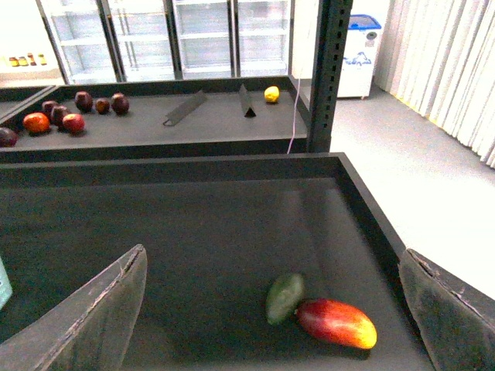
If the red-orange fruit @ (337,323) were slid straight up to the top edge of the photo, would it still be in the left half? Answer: No
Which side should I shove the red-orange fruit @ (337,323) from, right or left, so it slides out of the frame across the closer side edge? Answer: Left
